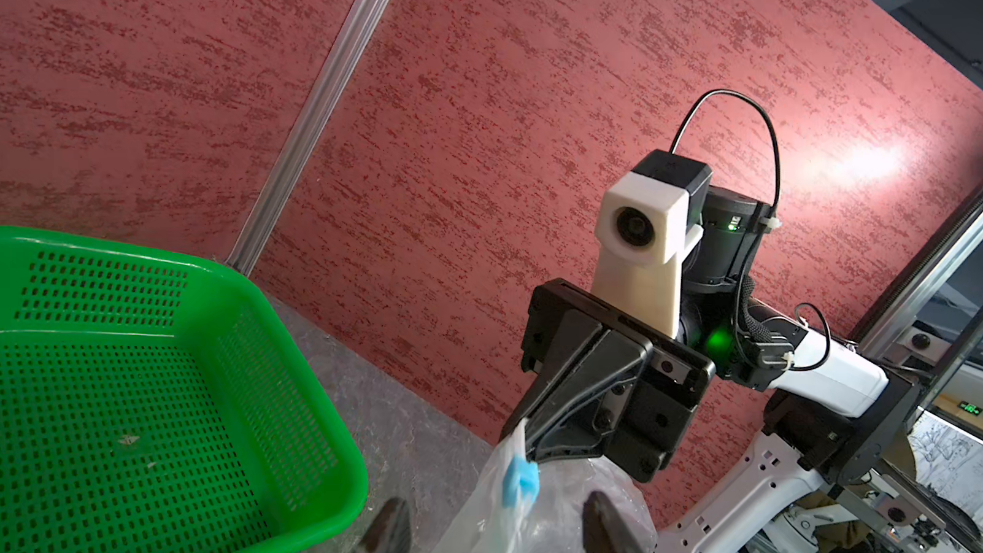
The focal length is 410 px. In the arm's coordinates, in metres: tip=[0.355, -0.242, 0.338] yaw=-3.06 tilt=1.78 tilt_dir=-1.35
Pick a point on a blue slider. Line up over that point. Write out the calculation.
Blue slider: at (518, 479)
Going straight down, the gripper lands: below the image
Gap right in the image ~ 0.016 m
Gap up in the image ~ 0.035 m
Image right, in the arm's axes = (cos(yaw), sin(yaw)) = (cos(-3.06), sin(-3.06)) = (-0.997, -0.082)
Image up, in the arm's axes = (-sin(yaw), cos(yaw)) = (0.082, -0.997)
Move = gap right * image right + gap up * image up = 0.016 * (-0.997, -0.082) + 0.035 * (0.082, -0.997) = (-0.013, -0.036) m
New position = tip + move = (0.355, -0.242) + (-0.013, -0.036) = (0.342, -0.278) m
Distance to move = sqrt((-0.013)**2 + (-0.036)**2) = 0.038 m
Lined up before moving (within 0.02 m)? 0.038 >= 0.02, so no
